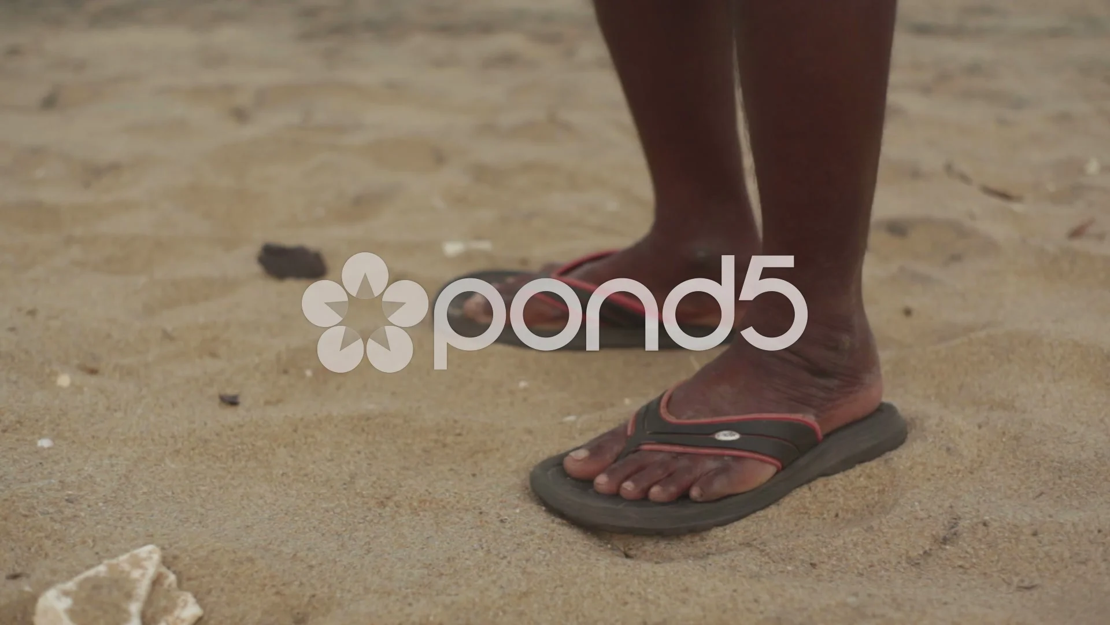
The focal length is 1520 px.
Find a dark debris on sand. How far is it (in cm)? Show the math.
Location: (291, 261)
Edges: (259, 256), (326, 267)
Apparent span = √((326 - 259)² + (267 - 256)²) = 68 px
True span ≈ 6.3 cm
Depth = focal length × true span / apparent span = 1520 × 6.3 / 68 = 140.8 cm
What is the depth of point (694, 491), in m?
0.989
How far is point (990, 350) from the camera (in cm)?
118.5
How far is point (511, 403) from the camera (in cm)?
116.5
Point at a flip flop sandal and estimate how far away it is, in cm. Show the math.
Location: (720, 440)
Edges: (543, 500), (906, 430)
Apparent span = √((906 - 543)² + (500 - 430)²) = 370 px
True span ≈ 24.7 cm
Depth = focal length × true span / apparent span = 1520 × 24.7 / 370 = 101.5 cm
